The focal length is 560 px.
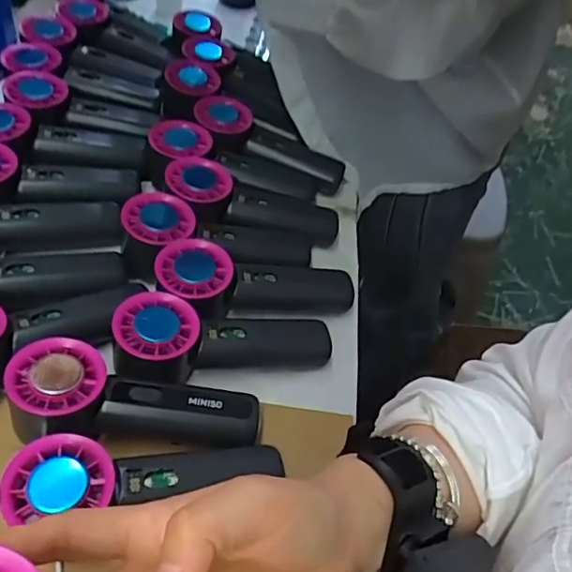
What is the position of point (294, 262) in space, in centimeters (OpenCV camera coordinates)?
(0.7, -2.0, 46.5)

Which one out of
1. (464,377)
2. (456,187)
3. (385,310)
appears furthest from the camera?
(385,310)

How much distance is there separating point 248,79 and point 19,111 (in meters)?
0.23

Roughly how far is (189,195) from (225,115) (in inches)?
4.71

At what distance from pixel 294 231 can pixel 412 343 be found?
45.2 cm

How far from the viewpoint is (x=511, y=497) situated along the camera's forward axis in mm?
296

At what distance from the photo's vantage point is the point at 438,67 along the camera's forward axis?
0.42m

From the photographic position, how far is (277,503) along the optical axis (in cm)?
20.2

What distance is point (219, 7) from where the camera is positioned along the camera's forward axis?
2.641 feet

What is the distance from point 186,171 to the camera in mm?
475

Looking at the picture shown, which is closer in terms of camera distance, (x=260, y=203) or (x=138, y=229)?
(x=138, y=229)

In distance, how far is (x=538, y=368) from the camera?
33.4 centimetres

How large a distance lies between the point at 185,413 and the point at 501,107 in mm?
417

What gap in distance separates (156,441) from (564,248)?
1.57m

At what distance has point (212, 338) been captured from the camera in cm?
39.4

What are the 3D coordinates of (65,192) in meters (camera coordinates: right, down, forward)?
(-0.190, -0.080, 0.480)

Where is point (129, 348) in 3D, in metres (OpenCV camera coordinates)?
(-0.103, 0.041, 0.369)

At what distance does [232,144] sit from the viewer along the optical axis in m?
0.53

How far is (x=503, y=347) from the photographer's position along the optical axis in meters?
0.39

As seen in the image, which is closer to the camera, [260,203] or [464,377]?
[464,377]

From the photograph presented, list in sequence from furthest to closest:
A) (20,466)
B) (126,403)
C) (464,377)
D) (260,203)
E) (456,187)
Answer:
(456,187) → (260,203) → (464,377) → (126,403) → (20,466)

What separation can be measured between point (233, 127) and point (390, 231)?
0.25 meters

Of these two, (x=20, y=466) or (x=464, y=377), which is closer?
(x=20, y=466)
